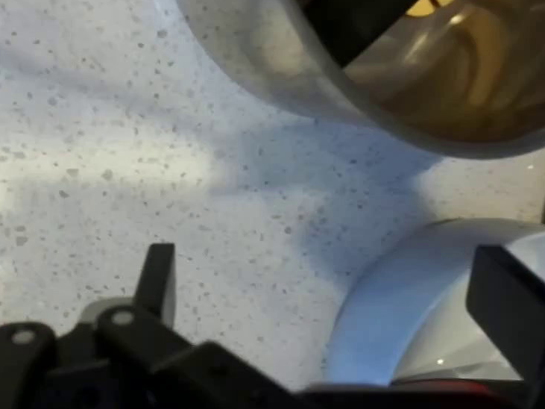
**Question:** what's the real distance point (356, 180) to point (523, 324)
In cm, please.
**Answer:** 15.1 centimetres

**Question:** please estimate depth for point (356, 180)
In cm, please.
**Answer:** 28.4 centimetres

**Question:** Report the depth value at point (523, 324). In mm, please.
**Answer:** 140 millimetres

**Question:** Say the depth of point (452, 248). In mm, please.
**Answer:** 271 millimetres

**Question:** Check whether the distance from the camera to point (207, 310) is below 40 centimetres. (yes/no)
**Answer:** Yes

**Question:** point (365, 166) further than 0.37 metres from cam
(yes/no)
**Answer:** No

